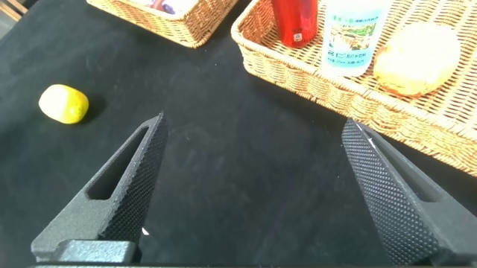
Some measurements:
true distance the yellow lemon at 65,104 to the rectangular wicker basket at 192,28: 0.25 m.
